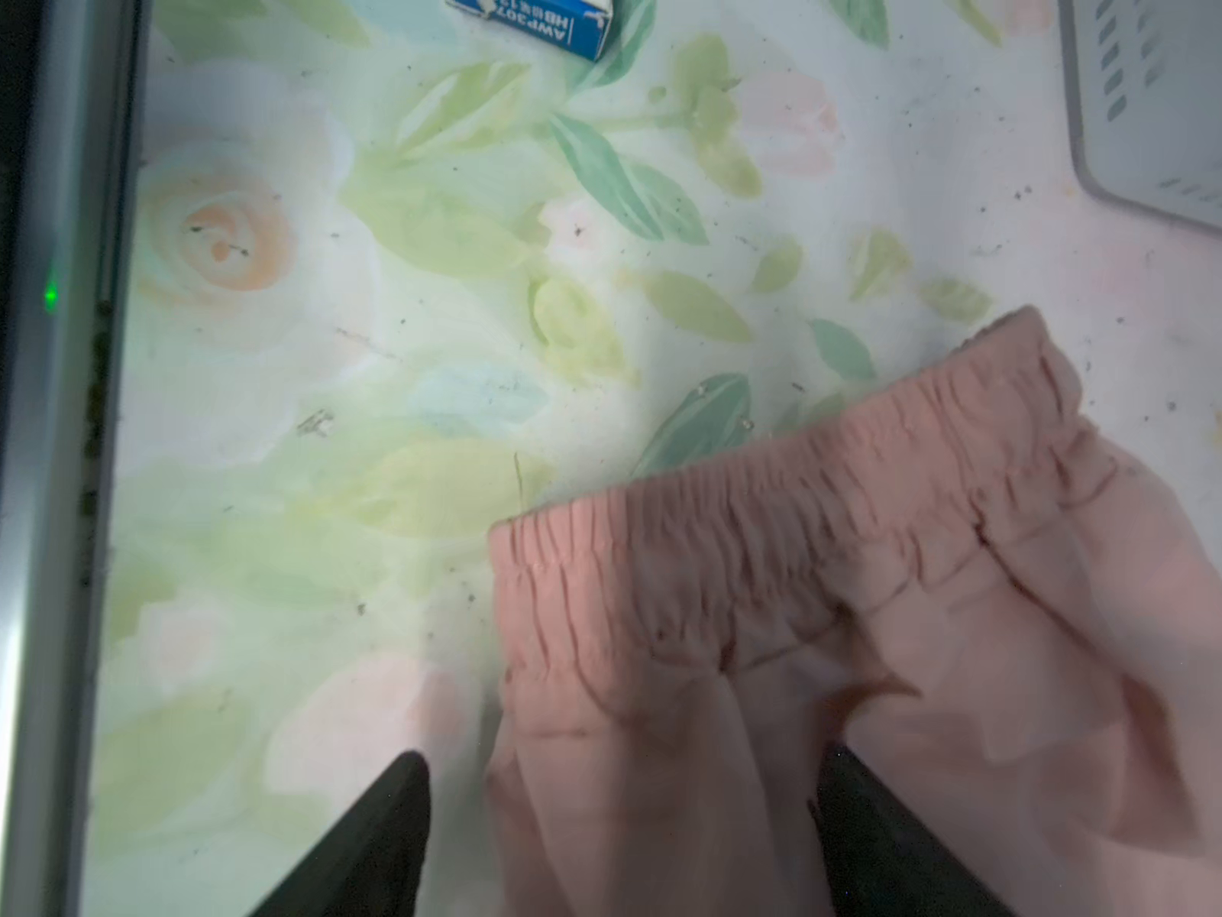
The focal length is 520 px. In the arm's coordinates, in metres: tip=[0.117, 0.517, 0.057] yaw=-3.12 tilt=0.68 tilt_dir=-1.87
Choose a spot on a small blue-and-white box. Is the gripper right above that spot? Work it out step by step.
Small blue-and-white box: pixel (568, 33)
Where the gripper would land: (574, 722)
Gap right in the picture ≈ -0.004 m
Gap up in the picture ≈ 0.178 m
Picture right, in the arm's axes = (cos(yaw), sin(yaw)) = (cos(-3.12), sin(-3.12)) = (-1.000, -0.022)
Picture up, in the arm's axes = (-sin(yaw), cos(yaw)) = (0.022, -1.000)
Move = gap right * picture right + gap up * picture up = -0.004 * (-1.000, -0.022) + 0.178 * (0.022, -1.000) = (0.008, -0.178) m
New position = tip + move = (0.117, 0.517) + (0.008, -0.178) = (0.125, 0.339) m
Distance to move = sqrt(0.008^2 + (-0.178)^2) = 0.178 m
Lined up (within 0.02 m)? 0.178 >= 0.02, so no
